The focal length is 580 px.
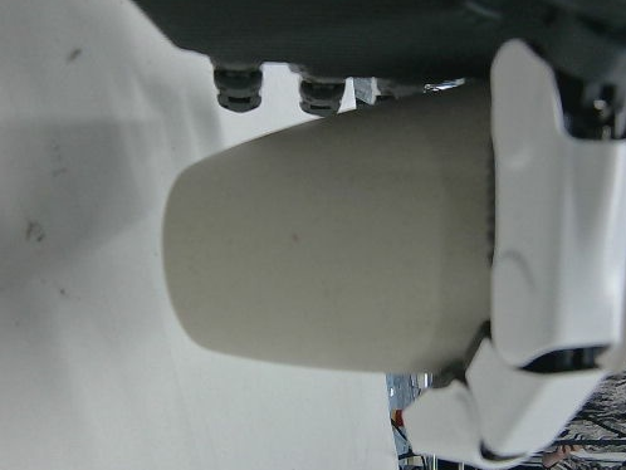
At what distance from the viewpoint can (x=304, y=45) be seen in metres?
0.089

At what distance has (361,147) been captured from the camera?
0.111 metres

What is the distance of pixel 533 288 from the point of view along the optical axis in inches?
3.09

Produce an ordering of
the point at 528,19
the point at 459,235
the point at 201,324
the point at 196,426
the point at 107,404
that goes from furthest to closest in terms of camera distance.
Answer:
the point at 196,426
the point at 107,404
the point at 201,324
the point at 459,235
the point at 528,19

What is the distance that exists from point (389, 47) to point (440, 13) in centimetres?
1.3

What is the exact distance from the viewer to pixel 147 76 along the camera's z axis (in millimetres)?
247

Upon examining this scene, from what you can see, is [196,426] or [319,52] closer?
[319,52]

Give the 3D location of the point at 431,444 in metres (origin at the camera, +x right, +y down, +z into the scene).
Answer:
(0.023, 0.040, 0.110)

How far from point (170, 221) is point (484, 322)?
0.238 ft

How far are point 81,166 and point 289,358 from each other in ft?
0.408

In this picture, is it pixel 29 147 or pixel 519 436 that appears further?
pixel 29 147

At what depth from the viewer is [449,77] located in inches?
4.10

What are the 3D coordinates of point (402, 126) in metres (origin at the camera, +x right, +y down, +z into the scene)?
(0.017, -0.021, 0.110)

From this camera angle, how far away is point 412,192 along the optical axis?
0.103 m

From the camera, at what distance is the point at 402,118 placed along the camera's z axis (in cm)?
11.1

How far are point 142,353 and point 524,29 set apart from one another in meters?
0.204

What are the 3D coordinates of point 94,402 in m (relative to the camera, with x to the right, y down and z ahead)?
(-0.078, 0.060, 0.211)

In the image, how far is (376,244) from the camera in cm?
10.5

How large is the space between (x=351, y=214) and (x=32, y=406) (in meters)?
0.133

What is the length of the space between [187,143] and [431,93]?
18.3cm

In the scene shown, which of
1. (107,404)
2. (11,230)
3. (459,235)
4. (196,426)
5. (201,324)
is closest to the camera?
(459,235)

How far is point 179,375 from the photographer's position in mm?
264

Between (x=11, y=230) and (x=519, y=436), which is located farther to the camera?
(x=11, y=230)
